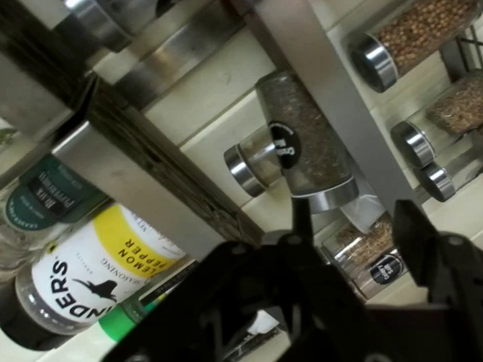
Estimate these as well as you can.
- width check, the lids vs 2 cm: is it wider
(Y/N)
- Y
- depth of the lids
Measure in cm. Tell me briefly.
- Roughly 25.4 cm.
